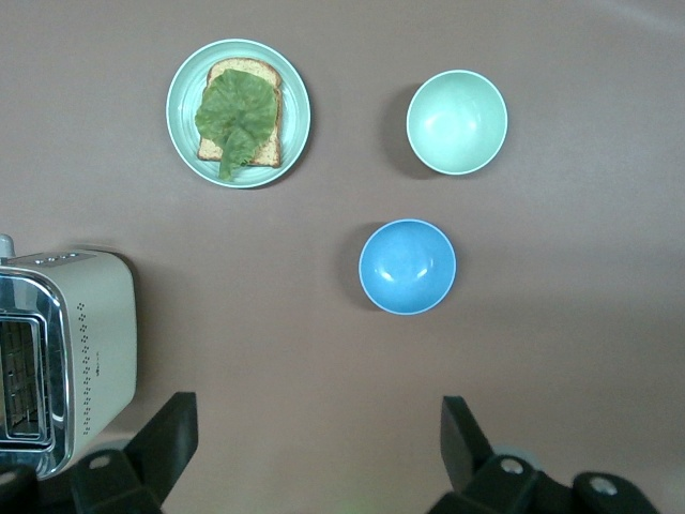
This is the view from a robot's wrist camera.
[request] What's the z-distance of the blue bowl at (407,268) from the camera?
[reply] about 0.621 m
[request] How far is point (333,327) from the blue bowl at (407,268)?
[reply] about 0.146 m
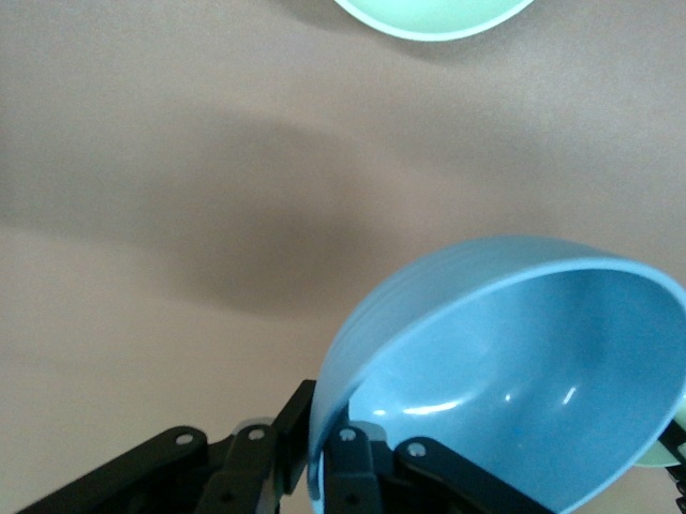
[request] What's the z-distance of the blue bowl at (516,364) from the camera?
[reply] about 0.180 m
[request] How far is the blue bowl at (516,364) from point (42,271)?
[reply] about 0.303 m
